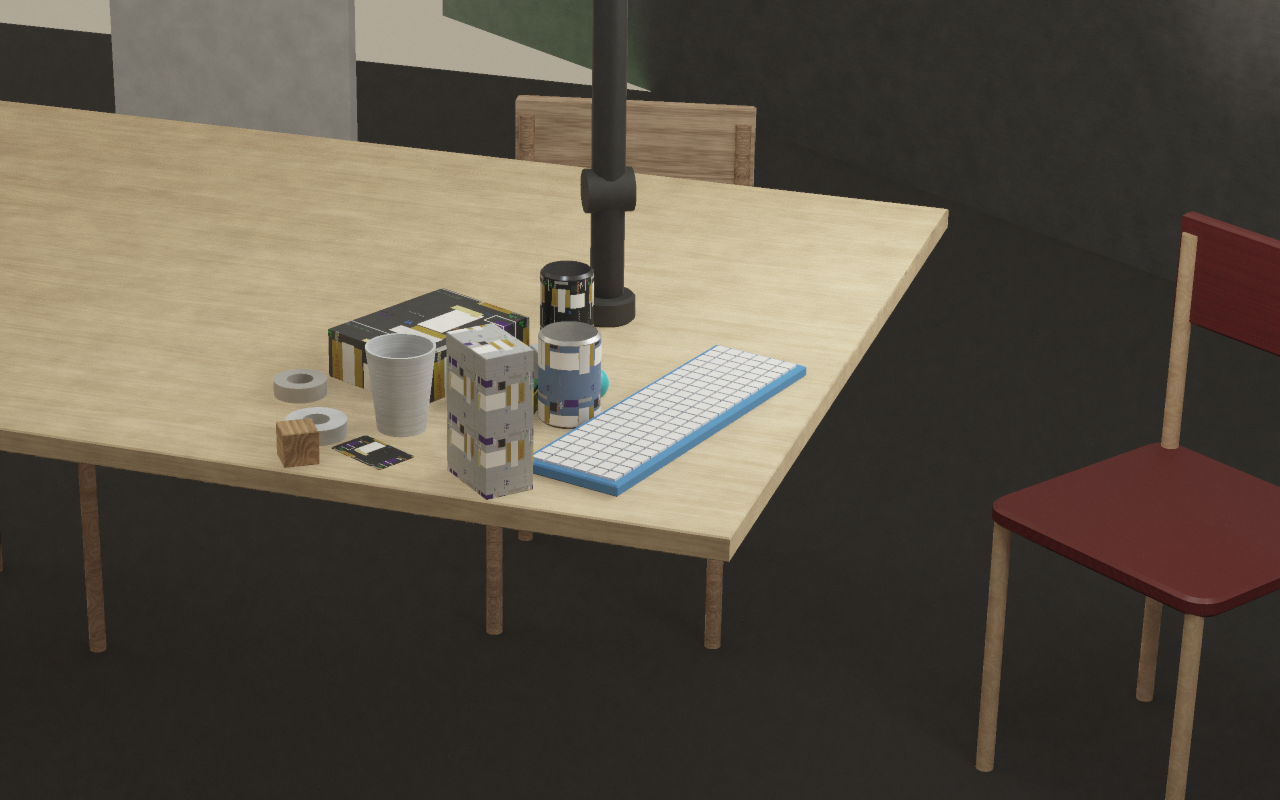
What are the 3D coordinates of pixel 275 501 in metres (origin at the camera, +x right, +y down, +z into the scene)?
(-0.696, 0.194, 5.264)

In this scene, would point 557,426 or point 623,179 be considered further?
point 623,179

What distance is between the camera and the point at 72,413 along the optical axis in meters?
3.242

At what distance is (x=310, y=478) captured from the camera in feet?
10.154

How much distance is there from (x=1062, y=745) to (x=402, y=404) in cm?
169.2

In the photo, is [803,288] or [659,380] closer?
[659,380]

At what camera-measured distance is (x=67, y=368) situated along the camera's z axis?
132.74 inches

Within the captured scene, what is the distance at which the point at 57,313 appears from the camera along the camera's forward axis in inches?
139.52

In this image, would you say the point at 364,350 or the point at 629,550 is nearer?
the point at 364,350

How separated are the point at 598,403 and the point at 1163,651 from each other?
6.074 ft

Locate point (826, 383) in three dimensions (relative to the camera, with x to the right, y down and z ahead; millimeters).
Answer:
(228, -20, 3373)

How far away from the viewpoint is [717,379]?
334.0cm

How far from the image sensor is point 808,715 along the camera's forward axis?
178.38 inches

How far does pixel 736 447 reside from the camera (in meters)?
3.187

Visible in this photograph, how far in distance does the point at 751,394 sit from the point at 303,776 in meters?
1.356

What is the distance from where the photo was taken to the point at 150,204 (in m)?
3.953

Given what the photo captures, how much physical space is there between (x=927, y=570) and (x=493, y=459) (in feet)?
7.032

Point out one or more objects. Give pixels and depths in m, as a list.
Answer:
- card (372, 452): 3.152 m
- can (569, 374): 3.196 m
